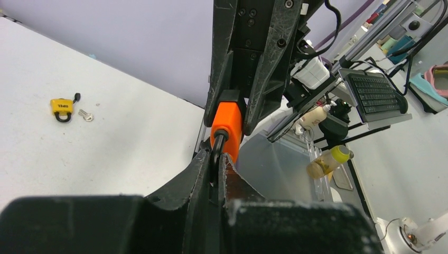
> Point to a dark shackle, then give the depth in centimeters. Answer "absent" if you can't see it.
(216, 145), 14.5 centimeters
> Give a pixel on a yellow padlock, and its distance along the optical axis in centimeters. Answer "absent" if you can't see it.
(62, 107), 58.6 centimeters
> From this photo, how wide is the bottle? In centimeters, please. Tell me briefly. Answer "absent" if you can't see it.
Roughly 7.2 centimeters.
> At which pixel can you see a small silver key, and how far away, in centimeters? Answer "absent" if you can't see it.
(85, 114), 63.0 centimeters
